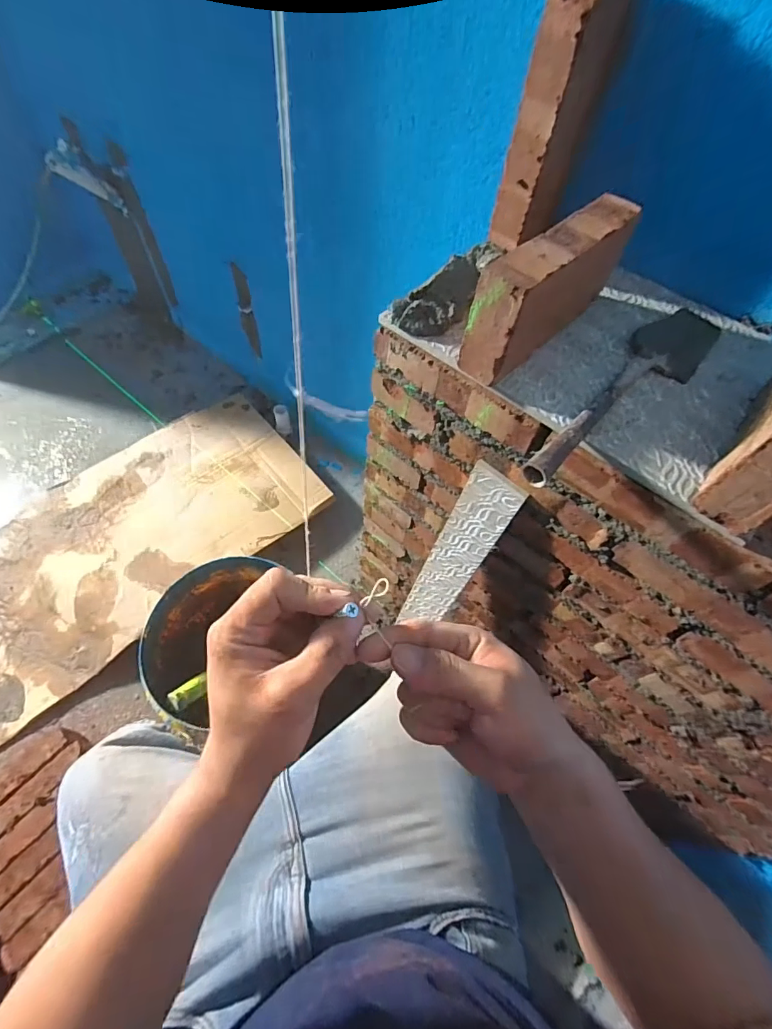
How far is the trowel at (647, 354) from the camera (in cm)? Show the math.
Edge pixels: (687, 309), (541, 487)
Actual span ≈ 22.6 cm
Apparent span = √((687 − 541)² + (487 − 309)²) = 230 px
Focal length ≈ 460 px
Distance from the camera = focal length × actual span / apparent span = 460 × 22.6 / 230 = 45.2 cm
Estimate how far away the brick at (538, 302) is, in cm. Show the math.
Edge pixels: (458, 363), (640, 208)
Actual span ≈ 23.5 cm
Apparent span = √((640 − 458)² + (363 − 208)²) = 239 px
Distance from the camera = focal length × actual span / apparent span = 460 × 23.5 / 239 = 45.2 cm
